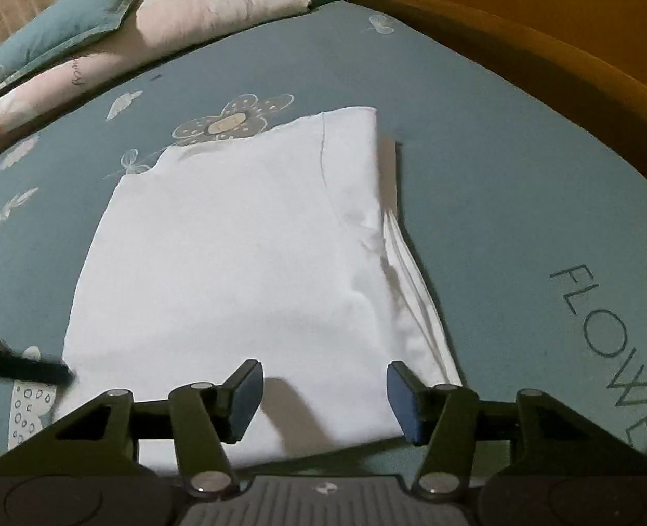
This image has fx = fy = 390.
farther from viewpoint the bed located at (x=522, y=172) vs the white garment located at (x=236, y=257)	The bed.
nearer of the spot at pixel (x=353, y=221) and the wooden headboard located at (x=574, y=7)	The spot at pixel (x=353, y=221).
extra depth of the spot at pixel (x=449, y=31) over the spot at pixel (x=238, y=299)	24 cm.
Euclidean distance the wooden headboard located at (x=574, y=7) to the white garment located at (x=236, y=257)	34 cm.
